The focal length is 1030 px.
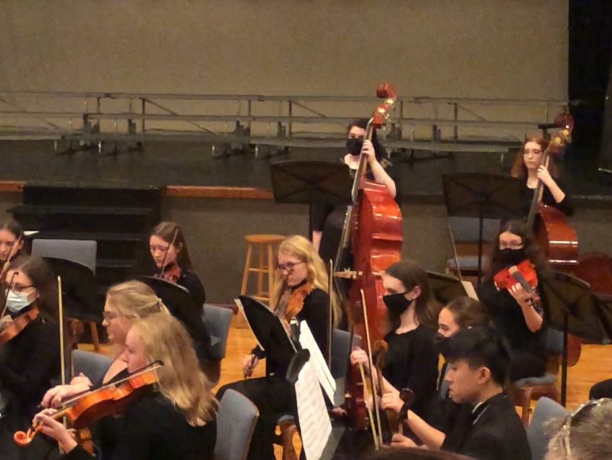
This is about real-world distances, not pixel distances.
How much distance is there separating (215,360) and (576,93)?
6799 millimetres

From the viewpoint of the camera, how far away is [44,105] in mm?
11627

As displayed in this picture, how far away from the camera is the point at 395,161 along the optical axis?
964 centimetres

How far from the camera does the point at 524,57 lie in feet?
35.8

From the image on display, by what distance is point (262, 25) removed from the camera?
1126 cm

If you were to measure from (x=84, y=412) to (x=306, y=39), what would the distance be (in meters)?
8.34

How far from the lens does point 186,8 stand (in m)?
11.3

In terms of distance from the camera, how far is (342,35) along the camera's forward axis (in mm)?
11173

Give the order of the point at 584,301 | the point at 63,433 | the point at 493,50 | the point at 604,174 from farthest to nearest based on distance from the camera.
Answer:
the point at 493,50 > the point at 604,174 > the point at 584,301 > the point at 63,433

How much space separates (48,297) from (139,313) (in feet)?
2.97

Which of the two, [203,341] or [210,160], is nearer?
[203,341]

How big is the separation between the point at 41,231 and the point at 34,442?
12.3 feet

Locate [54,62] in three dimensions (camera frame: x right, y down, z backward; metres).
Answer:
(-2.82, -1.87, -11.49)

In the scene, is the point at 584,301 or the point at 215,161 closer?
the point at 584,301

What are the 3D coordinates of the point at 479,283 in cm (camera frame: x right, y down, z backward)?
(94, 29, -556)

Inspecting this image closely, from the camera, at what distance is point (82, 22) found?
37.5 ft

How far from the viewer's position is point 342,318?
557 cm

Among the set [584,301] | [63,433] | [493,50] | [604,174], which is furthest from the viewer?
[493,50]

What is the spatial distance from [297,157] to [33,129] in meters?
3.45

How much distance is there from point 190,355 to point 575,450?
205 cm

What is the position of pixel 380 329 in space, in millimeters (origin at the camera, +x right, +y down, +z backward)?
(373, 493, -5126)

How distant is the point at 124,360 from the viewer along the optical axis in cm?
396

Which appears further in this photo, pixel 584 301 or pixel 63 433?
pixel 584 301
